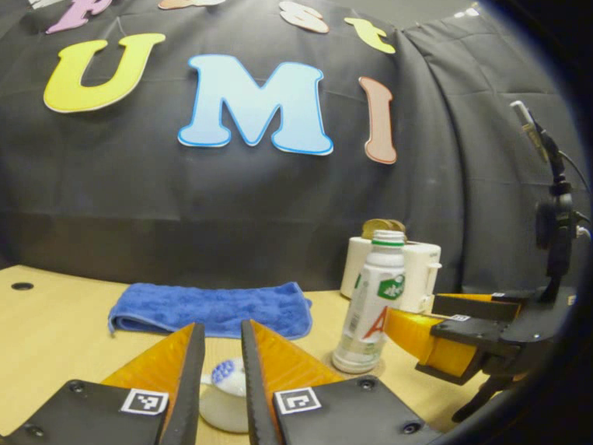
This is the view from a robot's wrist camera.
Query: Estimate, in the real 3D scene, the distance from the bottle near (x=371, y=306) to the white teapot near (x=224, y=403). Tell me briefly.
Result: Somewhere around 193 millimetres.
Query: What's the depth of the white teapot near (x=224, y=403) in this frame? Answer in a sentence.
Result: I'd estimate 149 millimetres.
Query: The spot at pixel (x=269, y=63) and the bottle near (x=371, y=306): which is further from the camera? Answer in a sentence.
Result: I think the spot at pixel (x=269, y=63).
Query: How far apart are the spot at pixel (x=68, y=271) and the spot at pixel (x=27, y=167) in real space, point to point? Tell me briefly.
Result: Somewhere around 352 millimetres.
